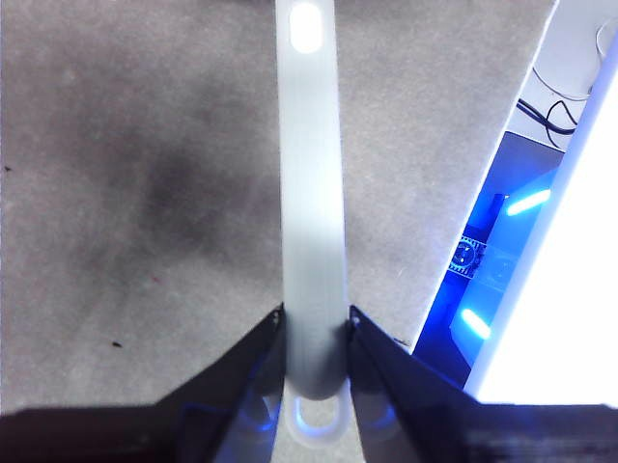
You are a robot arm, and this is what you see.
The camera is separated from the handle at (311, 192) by 12 cm.
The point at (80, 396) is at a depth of 25 cm.
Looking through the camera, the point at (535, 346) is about 24 cm away.
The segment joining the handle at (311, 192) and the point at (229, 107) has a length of 15 cm.
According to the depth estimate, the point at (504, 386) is 24 cm from the camera.
